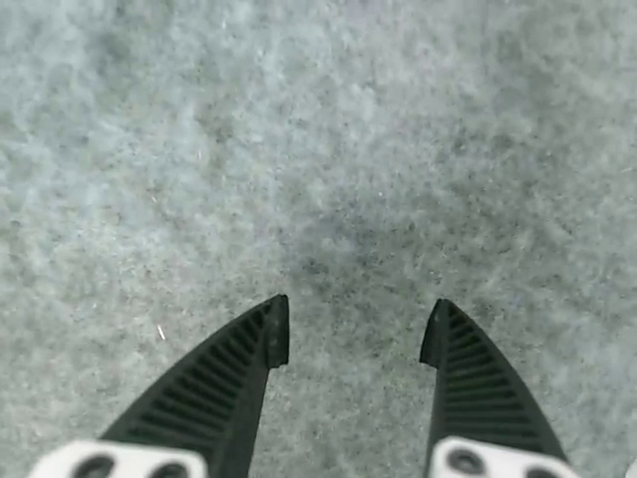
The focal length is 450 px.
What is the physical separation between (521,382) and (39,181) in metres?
0.137

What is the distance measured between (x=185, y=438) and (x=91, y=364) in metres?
0.074

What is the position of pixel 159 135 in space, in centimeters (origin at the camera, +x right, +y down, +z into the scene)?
(-4.5, -2.9, 13.4)

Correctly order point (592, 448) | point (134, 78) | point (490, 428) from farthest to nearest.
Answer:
point (592, 448)
point (134, 78)
point (490, 428)

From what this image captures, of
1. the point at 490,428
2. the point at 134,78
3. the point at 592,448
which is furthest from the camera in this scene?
the point at 592,448

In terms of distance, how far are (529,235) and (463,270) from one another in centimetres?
2.4

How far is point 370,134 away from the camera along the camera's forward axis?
139 millimetres

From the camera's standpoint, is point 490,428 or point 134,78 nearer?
point 490,428

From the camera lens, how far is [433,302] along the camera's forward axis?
0.478ft

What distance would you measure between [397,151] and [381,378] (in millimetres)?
73

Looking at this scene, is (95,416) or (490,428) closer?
(490,428)

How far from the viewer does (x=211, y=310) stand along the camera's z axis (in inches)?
5.52

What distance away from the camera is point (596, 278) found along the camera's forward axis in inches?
5.90

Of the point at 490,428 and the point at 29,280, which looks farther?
the point at 29,280

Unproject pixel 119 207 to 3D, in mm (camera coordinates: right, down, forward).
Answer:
(-58, -8, 135)

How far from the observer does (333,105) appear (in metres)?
0.137

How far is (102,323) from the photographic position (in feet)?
0.452

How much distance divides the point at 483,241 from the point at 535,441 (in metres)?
0.075

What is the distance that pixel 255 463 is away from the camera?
14.6 centimetres

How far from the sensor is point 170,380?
0.093 metres

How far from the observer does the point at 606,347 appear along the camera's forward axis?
15.3 cm

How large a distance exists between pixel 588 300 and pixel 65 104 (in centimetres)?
17.4

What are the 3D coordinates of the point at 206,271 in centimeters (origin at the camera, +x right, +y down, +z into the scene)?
(-3.3, 1.1, 13.9)
